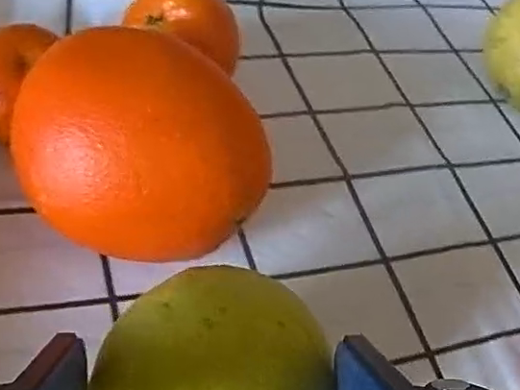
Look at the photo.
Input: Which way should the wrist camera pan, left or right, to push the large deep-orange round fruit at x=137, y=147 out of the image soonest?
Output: Right
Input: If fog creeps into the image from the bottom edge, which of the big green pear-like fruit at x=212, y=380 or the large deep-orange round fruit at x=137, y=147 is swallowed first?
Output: The big green pear-like fruit
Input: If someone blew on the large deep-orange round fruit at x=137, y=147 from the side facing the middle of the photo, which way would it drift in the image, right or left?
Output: Left
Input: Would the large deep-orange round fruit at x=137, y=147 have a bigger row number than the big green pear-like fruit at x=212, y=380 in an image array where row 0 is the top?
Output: No
